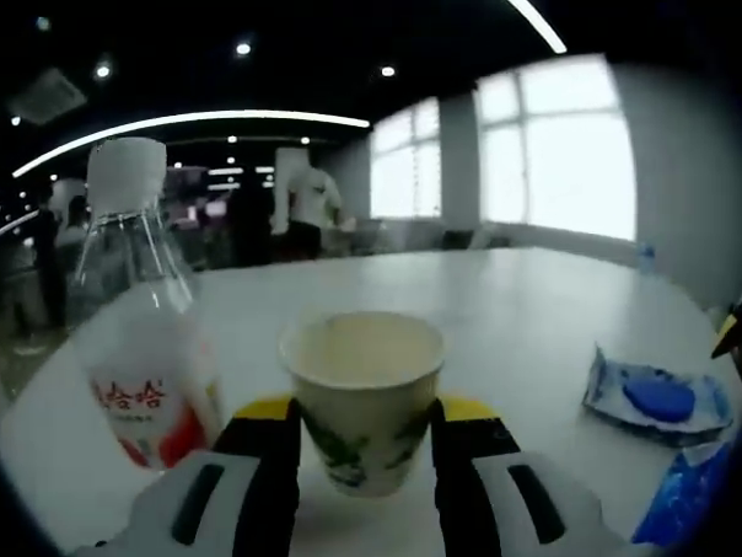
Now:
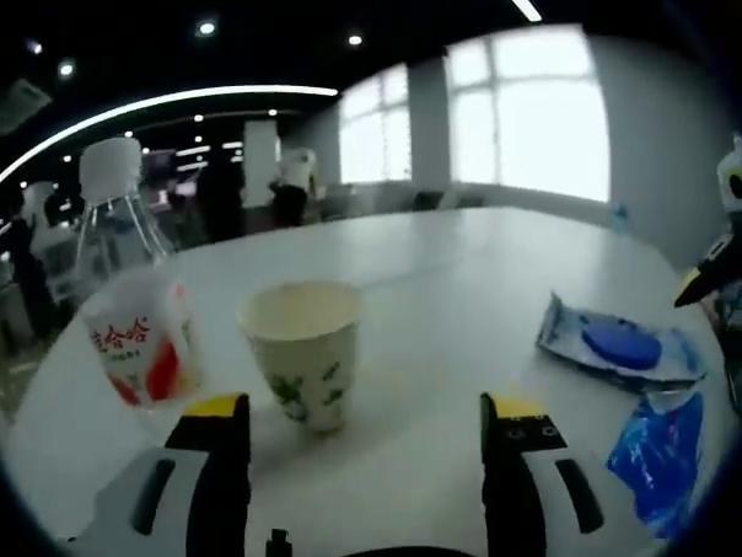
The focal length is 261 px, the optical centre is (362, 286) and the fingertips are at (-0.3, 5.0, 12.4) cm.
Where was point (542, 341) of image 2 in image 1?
[587, 400]
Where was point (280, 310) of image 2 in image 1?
[331, 348]
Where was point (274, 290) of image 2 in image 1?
[319, 324]
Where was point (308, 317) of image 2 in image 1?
[369, 360]
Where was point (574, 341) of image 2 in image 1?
[617, 397]
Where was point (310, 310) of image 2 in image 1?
[369, 351]
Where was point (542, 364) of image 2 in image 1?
[586, 424]
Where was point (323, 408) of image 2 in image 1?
[384, 473]
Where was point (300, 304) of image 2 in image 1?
[354, 341]
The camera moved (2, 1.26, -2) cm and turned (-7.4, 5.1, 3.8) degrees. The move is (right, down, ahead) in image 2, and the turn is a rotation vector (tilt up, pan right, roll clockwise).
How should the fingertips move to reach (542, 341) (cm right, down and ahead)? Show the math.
Same point in image 1: (587, 400)
Lens distortion: too large to triangulate
Estimated depth ≈ 18.7 cm
Right of the camera ≈ 15.8 cm
Down from the camera ≈ 4.8 cm
Offset = (right, down, depth) - fingertips = (15.8, 4.8, 18.7) - (-0.3, 5.0, 12.4) = (16.1, -0.2, 6.3) cm
Between the fingers? no
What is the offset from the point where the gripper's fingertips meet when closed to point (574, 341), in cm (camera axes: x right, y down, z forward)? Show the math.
Same point in image 1: (617, 397)
Lens distortion: too large to triangulate
Estimated depth ≈ 19.0 cm
Right of the camera ≈ 20.8 cm
Down from the camera ≈ 5.4 cm
Offset = (right, down, depth) - fingertips = (20.8, 5.4, 19.0) - (-0.3, 5.0, 12.4) = (21.1, 0.4, 6.6) cm
Between the fingers? no
